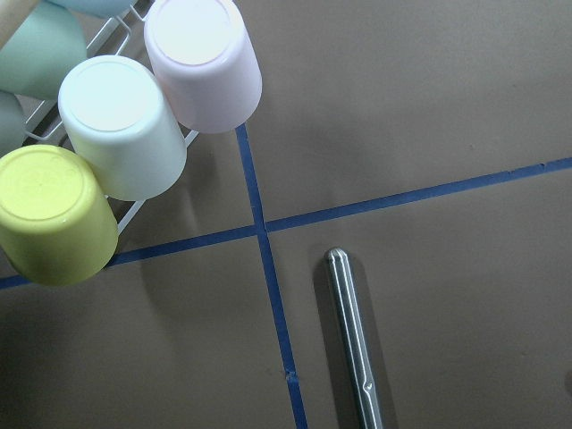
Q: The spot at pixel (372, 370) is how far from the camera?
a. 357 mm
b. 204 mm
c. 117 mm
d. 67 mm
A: a. 357 mm
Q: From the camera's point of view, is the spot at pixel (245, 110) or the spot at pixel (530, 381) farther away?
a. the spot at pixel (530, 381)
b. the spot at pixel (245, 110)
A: a. the spot at pixel (530, 381)
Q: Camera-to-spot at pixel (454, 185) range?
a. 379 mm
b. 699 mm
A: a. 379 mm
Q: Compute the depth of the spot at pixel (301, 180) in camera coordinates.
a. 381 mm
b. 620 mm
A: a. 381 mm
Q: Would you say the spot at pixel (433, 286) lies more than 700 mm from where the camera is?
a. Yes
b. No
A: b. No
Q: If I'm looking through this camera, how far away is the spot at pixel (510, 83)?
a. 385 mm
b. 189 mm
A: a. 385 mm
